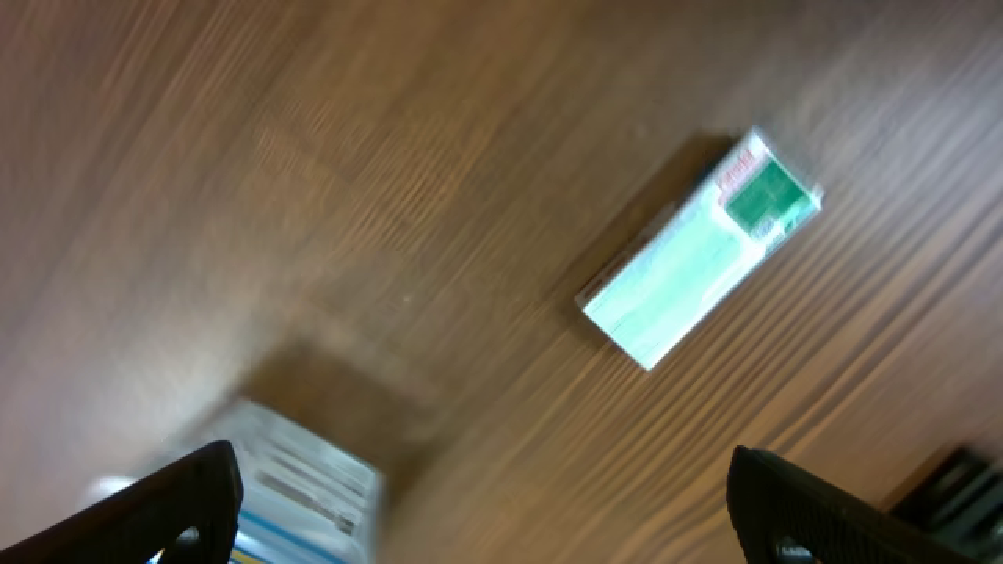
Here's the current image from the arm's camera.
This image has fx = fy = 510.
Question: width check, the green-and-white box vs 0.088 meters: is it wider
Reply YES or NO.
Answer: NO

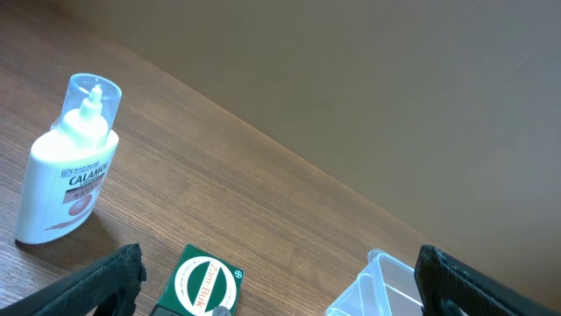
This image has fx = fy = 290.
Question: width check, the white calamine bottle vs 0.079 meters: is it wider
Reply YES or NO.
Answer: NO

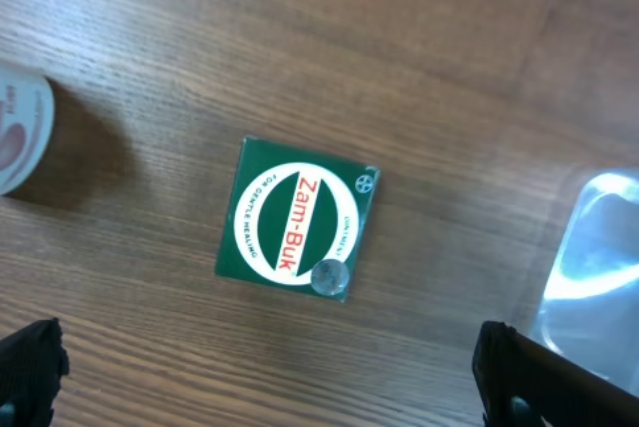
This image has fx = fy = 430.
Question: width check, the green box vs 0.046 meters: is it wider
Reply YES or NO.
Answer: YES

